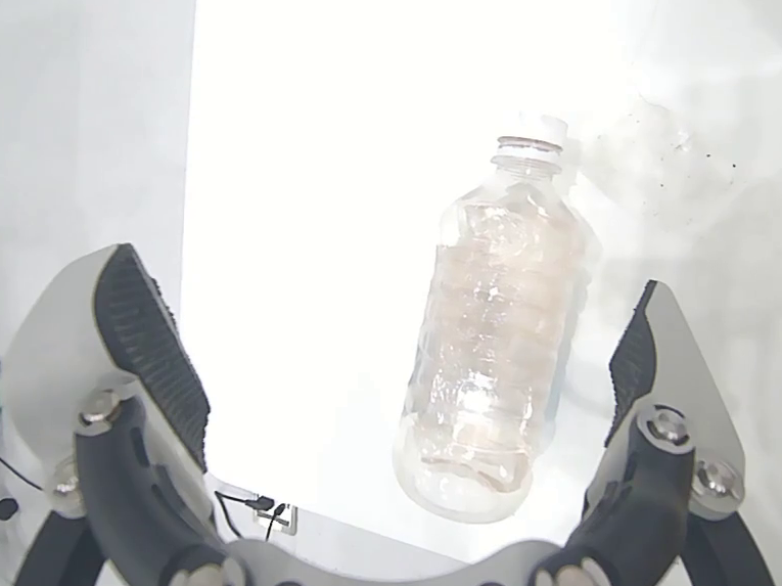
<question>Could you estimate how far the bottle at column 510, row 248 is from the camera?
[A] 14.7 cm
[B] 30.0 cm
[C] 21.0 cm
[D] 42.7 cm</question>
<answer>[C] 21.0 cm</answer>
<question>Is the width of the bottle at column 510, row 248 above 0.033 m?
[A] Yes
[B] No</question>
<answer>[A] Yes</answer>
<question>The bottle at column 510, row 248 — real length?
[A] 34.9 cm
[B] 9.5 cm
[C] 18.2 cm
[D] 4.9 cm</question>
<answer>[C] 18.2 cm</answer>
